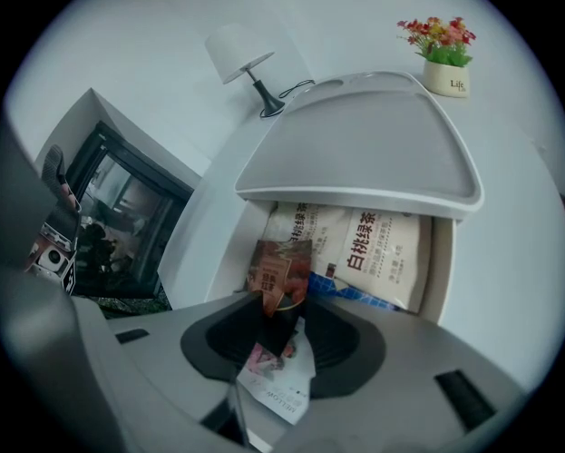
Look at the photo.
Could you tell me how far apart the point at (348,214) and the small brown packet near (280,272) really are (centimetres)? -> 7.6 centimetres
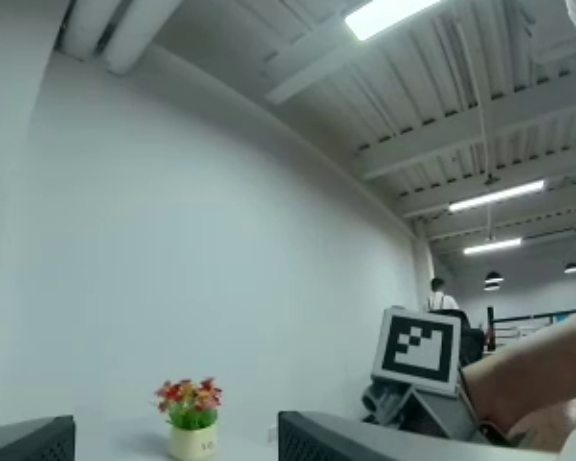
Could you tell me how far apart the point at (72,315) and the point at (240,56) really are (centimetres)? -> 207.8 centimetres
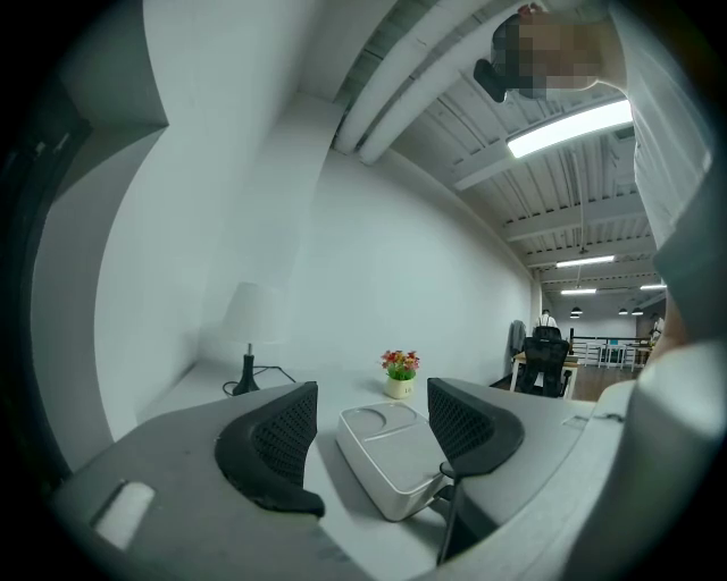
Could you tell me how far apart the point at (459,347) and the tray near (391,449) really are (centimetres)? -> 181.4 centimetres
